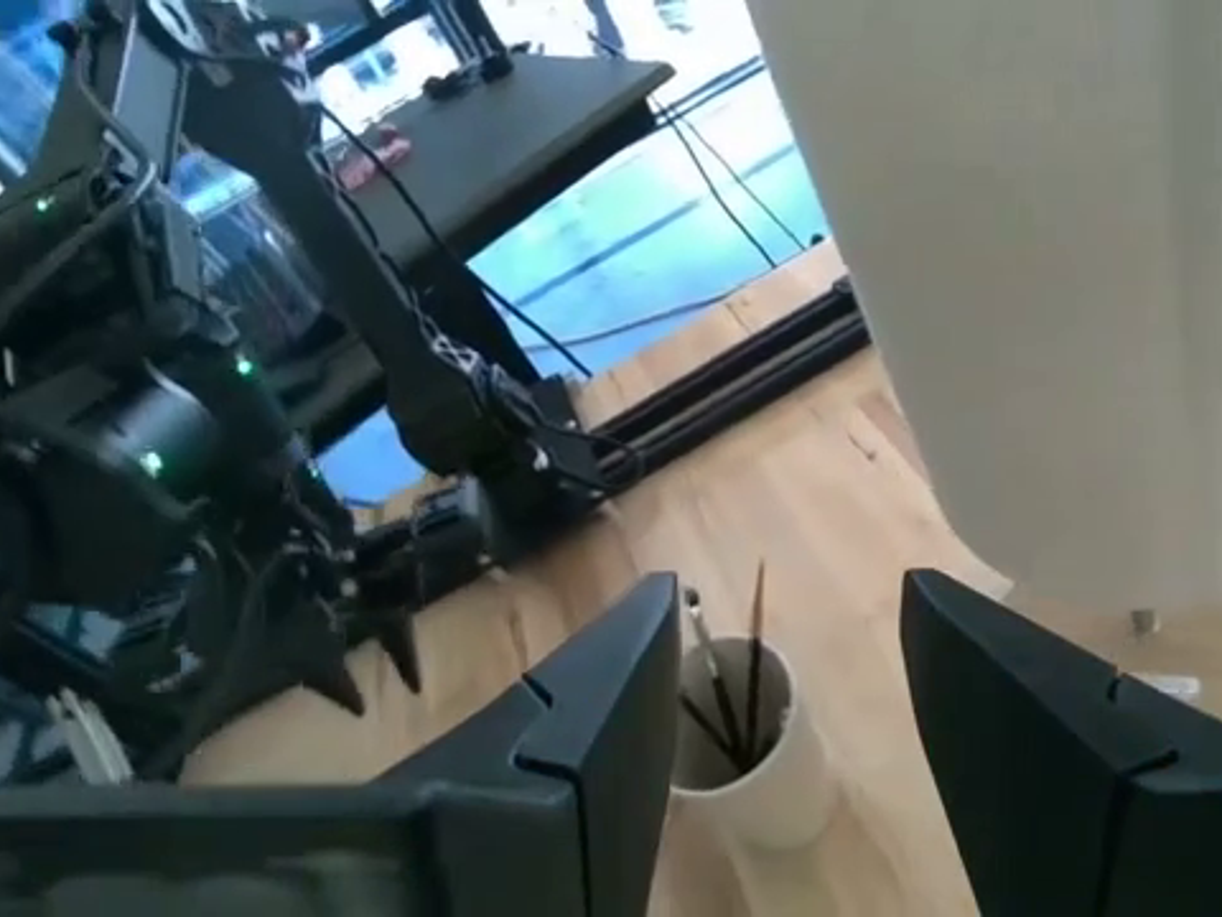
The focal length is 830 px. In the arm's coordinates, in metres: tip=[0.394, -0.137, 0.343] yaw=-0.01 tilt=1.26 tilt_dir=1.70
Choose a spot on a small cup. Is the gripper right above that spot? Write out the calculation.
Small cup: pixel (737, 727)
Spot straight below the gripper: below the picture
Error right in the picture ~ -0.128 m
Error up in the picture ~ 0.166 m
Picture right, in the arm's axes = (cos(yaw), sin(yaw)) = (cos(-0.01), sin(-0.01)) = (1.000, -0.010)
Picture up, in the arm's axes = (-sin(yaw), cos(yaw)) = (0.010, 1.000)
Move = error right * picture right + error up * picture up = -0.128 * (1.000, -0.010) + 0.166 * (0.010, 1.000) = (-0.126, 0.167) m
Goal = tip + move = (0.394, -0.137) + (-0.126, 0.167) = (0.268, 0.030) m
Length of the move = sqrt((-0.126)**2 + 0.167**2) = 0.209 m
Lined up (within 0.02 m)? 0.209 >= 0.02, so no
